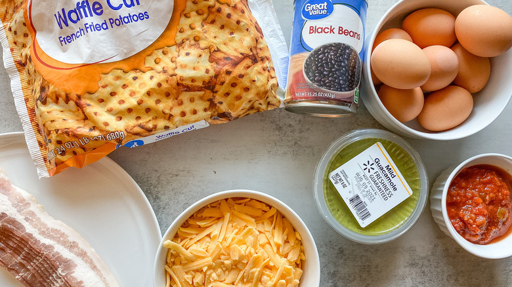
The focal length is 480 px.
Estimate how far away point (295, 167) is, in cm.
53.6
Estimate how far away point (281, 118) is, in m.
0.540
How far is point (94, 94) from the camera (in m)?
0.471
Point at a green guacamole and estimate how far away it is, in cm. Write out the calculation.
Position in the image: (389, 216)
Opposite edges: (327, 207), (417, 169)
Size in pixels = sqrt((417 - 327)**2 + (207 - 169)**2) = 98 px
Actual size ~ 10.1 cm
Depth = focal length * actual size / size in pixels = 480 * 10.1 / 98 = 49.5 cm
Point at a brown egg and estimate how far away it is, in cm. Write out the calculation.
Position in the image: (400, 63)
Opposite edges: (371, 53), (429, 75)
Size in pixels = sqrt((429 - 371)**2 + (75 - 53)**2) = 62 px
Actual size ~ 5.7 cm
Depth = focal length * actual size / size in pixels = 480 * 5.7 / 62 = 44.1 cm
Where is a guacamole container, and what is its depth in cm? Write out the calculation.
Position in the image: (370, 185)
Opposite edges: (339, 138), (402, 234)
Size in pixels = sqrt((402 - 339)**2 + (234 - 138)**2) = 115 px
Actual size ~ 11.8 cm
Depth = focal length * actual size / size in pixels = 480 * 11.8 / 115 = 49.3 cm
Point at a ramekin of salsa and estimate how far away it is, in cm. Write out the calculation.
Position in the image: (480, 203)
Opposite edges: (478, 244), (482, 164)
Size in pixels = sqrt((482 - 478)**2 + (244 - 164)**2) = 80 px
Actual size ~ 8.1 cm
Depth = focal length * actual size / size in pixels = 480 * 8.1 / 80 = 48.6 cm
